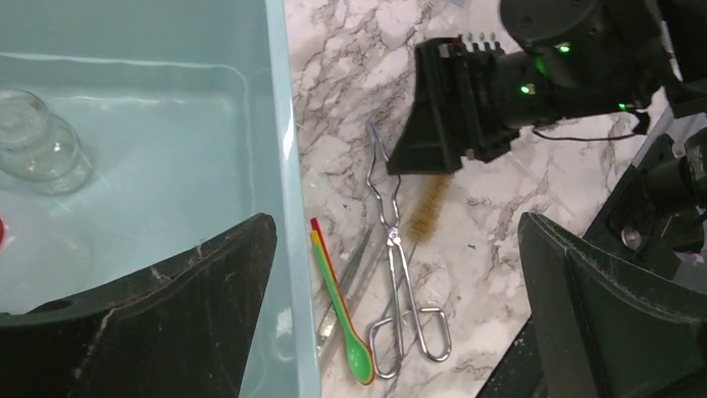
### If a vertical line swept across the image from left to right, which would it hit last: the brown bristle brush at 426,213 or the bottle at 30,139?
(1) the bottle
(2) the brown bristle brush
2

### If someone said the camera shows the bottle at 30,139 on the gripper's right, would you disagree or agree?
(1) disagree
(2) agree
1

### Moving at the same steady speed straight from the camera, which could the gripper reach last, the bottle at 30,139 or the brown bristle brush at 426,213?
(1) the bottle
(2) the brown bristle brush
2

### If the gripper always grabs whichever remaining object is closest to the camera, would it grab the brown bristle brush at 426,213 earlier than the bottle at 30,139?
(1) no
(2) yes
1

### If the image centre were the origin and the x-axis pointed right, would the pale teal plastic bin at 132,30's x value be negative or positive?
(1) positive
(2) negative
2

